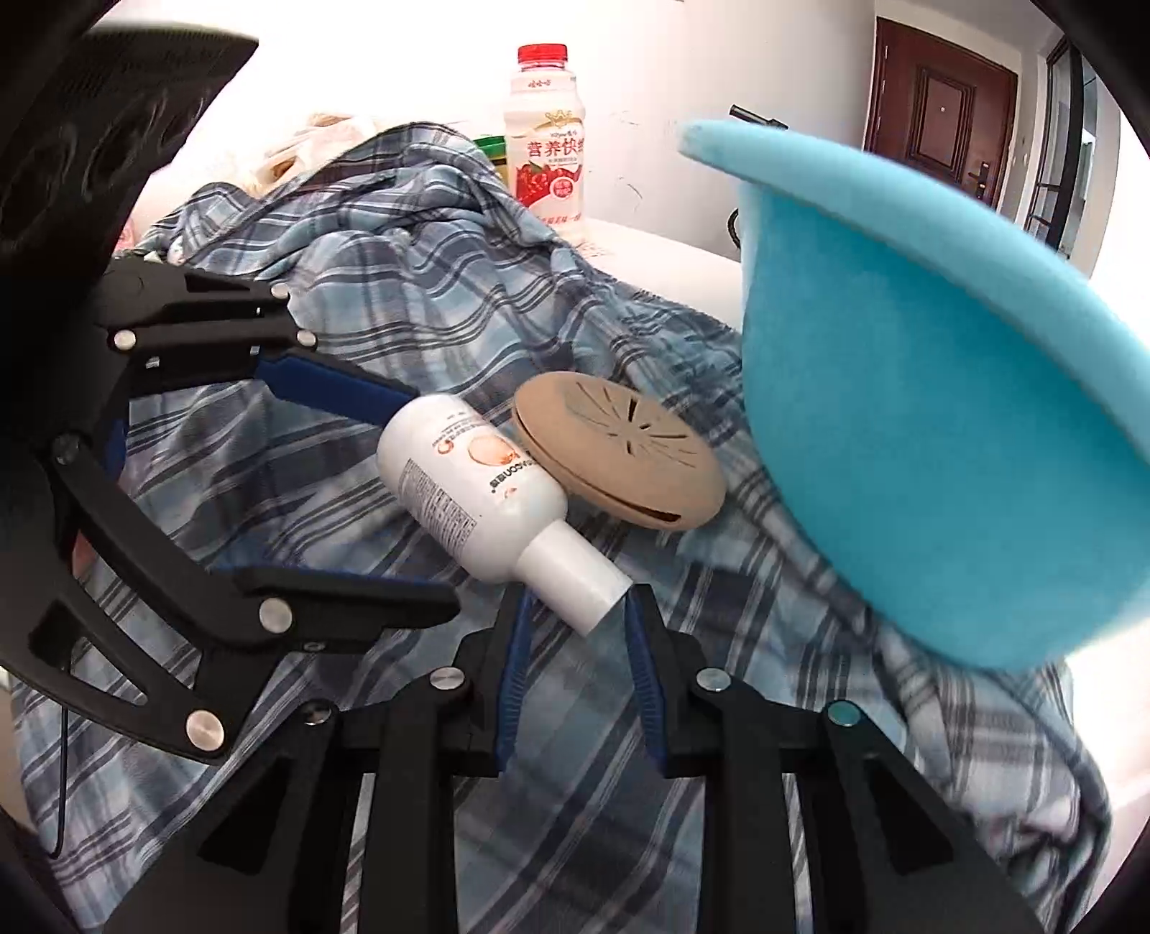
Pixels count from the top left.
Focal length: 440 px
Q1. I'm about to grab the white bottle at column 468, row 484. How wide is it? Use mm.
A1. Something like 36mm.

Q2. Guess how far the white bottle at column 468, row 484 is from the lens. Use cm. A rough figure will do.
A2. I'd estimate 12cm.

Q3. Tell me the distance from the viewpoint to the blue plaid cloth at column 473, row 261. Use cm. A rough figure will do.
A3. The blue plaid cloth at column 473, row 261 sits about 24cm away.

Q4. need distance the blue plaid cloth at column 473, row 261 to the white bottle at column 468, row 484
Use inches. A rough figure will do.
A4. approx 7in

